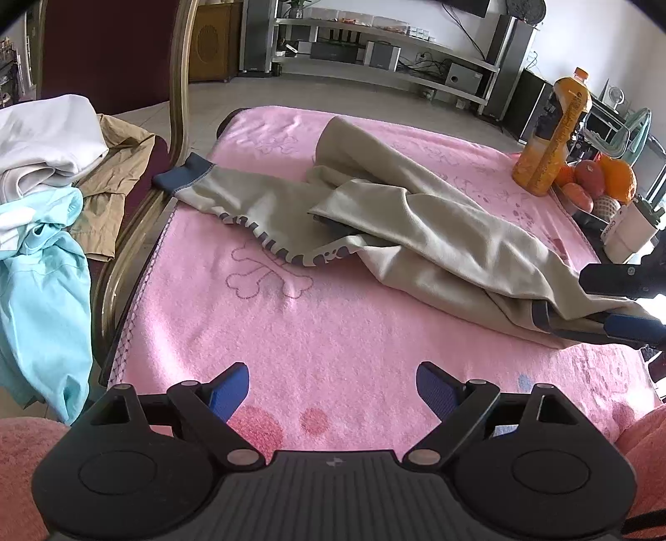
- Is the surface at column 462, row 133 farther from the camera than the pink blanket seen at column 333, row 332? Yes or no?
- Yes
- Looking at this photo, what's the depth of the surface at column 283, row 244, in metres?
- Estimated at 0.309 m.
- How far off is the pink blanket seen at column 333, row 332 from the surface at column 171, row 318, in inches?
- Just about 5.7 in.
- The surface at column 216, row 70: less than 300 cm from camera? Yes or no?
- Yes
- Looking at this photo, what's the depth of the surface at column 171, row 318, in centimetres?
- The camera is 24.6 cm from the surface at column 171, row 318.
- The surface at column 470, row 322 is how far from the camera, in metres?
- Estimated at 0.293 m.
